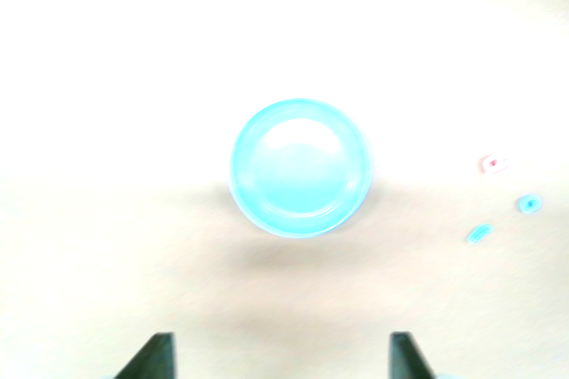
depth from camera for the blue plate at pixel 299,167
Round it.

~21 in.

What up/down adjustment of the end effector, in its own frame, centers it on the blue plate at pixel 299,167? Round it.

Up by 3 in.

